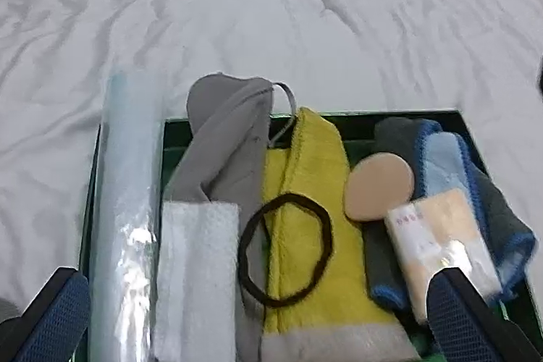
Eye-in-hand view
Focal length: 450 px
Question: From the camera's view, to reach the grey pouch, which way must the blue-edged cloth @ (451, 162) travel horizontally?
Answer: left

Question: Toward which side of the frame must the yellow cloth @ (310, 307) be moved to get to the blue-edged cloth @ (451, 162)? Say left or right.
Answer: right

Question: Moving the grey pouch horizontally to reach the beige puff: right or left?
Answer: right

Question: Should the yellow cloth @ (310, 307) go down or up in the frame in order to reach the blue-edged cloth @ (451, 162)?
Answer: up

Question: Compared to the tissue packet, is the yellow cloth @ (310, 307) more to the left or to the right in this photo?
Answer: left

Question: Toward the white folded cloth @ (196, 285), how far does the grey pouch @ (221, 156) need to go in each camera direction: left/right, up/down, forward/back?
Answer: left by 1.0 cm, down by 6.4 cm, back by 4.8 cm

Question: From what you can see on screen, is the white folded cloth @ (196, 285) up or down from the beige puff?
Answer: down

